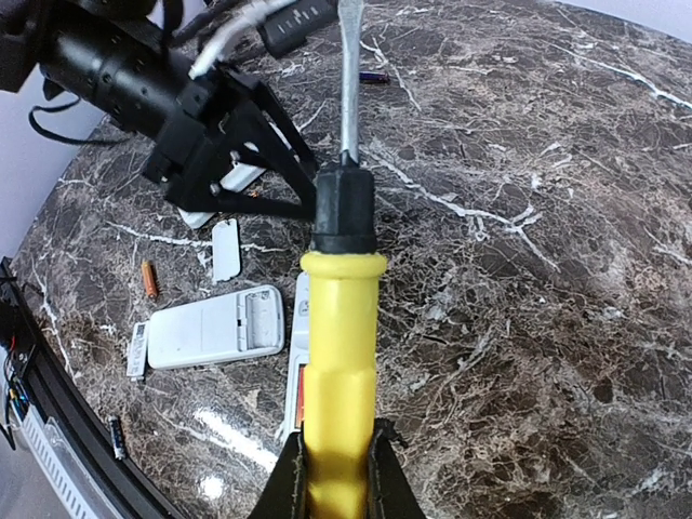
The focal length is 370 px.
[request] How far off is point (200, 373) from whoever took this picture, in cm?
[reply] 29 centimetres
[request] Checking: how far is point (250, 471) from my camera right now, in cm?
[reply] 24 centimetres
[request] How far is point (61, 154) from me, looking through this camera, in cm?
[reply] 55 centimetres
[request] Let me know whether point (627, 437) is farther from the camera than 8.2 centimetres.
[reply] Yep
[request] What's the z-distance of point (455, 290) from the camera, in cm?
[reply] 25 centimetres
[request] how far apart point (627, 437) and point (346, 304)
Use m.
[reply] 0.24 metres
